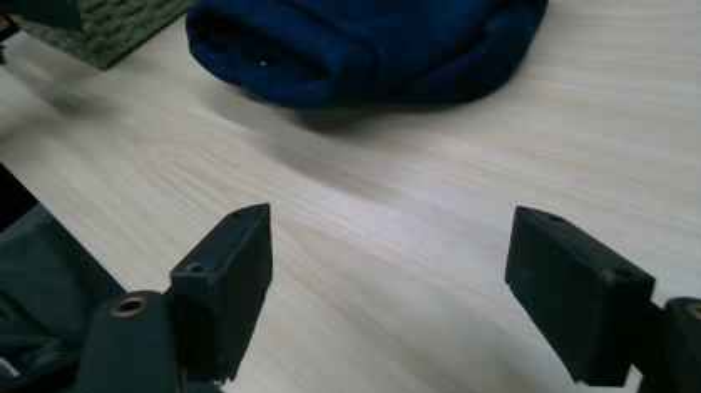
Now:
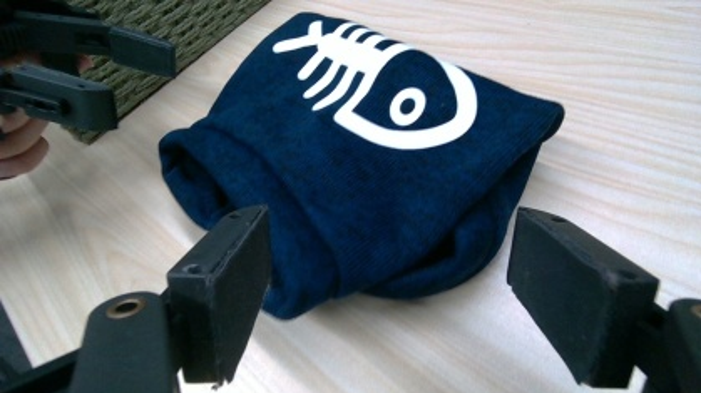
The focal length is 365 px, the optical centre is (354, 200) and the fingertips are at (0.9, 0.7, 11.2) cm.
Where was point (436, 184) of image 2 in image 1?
out of view
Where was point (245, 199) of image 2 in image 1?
[278, 27]
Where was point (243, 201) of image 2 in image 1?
[276, 29]
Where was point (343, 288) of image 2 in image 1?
[383, 71]
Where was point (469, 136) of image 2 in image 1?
out of view
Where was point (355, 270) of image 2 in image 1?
[393, 53]
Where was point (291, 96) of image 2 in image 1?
out of view
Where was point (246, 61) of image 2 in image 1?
out of view
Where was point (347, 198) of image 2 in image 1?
[378, 15]
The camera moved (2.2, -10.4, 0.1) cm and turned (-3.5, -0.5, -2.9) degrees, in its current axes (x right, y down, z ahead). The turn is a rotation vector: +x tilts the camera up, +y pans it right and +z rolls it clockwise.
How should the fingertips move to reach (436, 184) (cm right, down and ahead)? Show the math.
Match in image 1: out of view, so can't triangulate
Estimated depth ≈ 17.3 cm
Right of the camera = (x - centre x) × depth / focal length = (436 - 354) × 17.3 / 365 = 3.9 cm
Down from the camera = (y - centre y) × depth / focal length = (184 - 200) × 17.3 / 365 = -0.8 cm
Offset = (right, down, depth) - fingertips = (3.9, -0.8, 17.3) - (0.9, 0.7, 11.2) = (3.0, -1.5, 6.1) cm
Would closing now pinch that exact spot? no
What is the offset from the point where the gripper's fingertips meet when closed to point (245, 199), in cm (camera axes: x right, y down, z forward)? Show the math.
Match in image 1: (278, 27)
Lens distortion: small
Corrected for the turn = (278, 27) rotated by (3.5, 0.5, 2.9) degrees = (289, -5)
Disparity in y = -5 - 199 = -204 px
Pixels from centre = -5 - 200 = -205 px
Depth = (focal length × move down - pixels from centre × move ahead) / disparity = (365 × (-10.4) - (-205) × 0.1) / (-204) = (-3796 - (-20.5)) / (-204) = -3775.5 / (-204) = 18.5 cm
Right of the camera = (x - centre x) × depth / focal length = (245 - 354) × 18.5 / 365 = -5.5 cm
Down from the camera = (y - centre y) × depth / focal length = (199 - 200) × 18.5 / 365 = -0.1 cm
Offset = (right, down, depth) - fingertips = (-5.5, -0.1, 18.5) - (0.9, 0.7, 11.2) = (-6.4, -0.8, 7.3) cm
Would closing now pinch that exact spot? no
